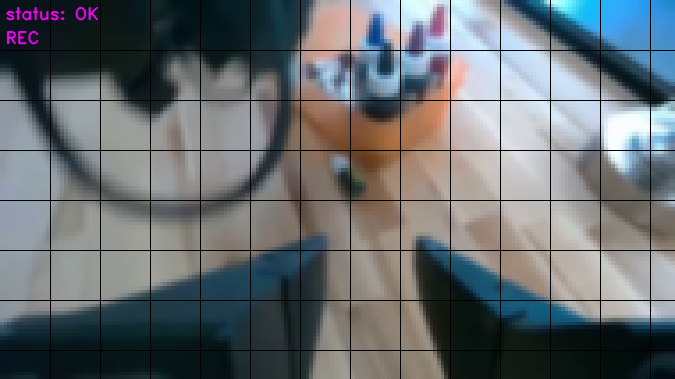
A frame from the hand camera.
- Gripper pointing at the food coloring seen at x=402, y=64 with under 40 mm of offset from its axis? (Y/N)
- N
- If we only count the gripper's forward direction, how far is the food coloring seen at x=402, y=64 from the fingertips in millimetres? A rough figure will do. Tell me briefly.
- 197 mm ahead.
